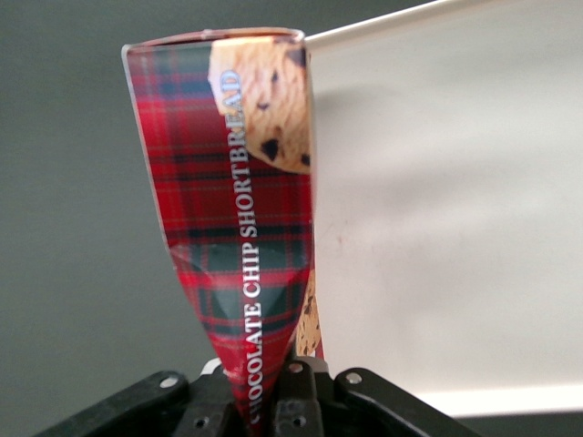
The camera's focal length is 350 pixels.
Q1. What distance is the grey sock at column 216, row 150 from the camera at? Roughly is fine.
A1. I don't see the grey sock anywhere in the frame.

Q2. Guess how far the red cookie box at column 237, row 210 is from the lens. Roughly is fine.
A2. 0.09 metres.

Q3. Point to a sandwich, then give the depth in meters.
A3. I don't see any sandwich in this image.

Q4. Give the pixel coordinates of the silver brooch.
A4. I can't tell, because I don't see any silver brooch.

